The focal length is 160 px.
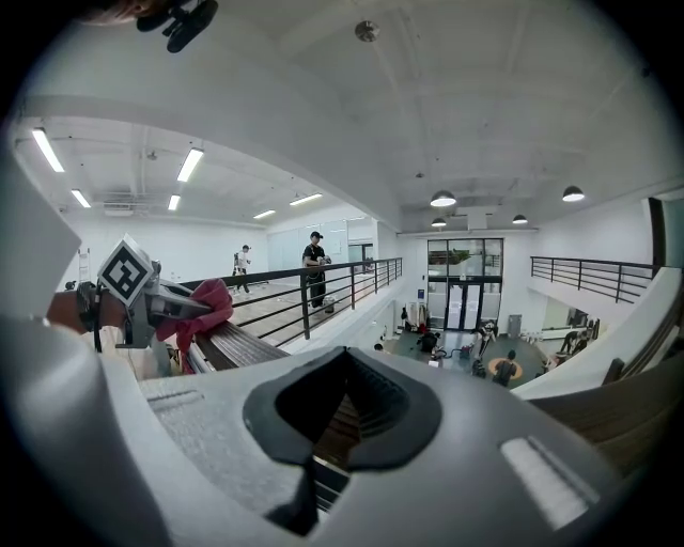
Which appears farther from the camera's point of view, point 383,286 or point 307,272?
point 383,286

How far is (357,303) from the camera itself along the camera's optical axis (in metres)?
3.194

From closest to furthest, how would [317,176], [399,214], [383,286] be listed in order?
1. [317,176]
2. [383,286]
3. [399,214]

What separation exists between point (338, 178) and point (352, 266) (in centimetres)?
142.7

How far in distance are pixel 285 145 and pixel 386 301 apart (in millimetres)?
3663

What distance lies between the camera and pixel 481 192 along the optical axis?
14.090ft

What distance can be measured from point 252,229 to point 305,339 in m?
6.470

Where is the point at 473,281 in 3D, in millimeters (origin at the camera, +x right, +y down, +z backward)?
(5537, 495, -6064)

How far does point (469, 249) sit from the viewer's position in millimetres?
6041

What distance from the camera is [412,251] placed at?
6.931m

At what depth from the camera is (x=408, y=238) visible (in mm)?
6928

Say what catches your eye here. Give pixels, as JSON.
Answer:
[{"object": "handrail", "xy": [241, 347]}, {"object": "cloth", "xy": [208, 301]}]

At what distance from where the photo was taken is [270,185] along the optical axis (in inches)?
176.54

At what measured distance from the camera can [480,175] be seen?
3452 millimetres

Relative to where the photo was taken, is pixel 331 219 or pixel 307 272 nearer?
pixel 307 272

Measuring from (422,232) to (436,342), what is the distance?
14.678ft

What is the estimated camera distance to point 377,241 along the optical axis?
4.533 metres

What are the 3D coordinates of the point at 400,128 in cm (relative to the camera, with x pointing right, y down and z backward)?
(100.7, -276.5, -246.2)
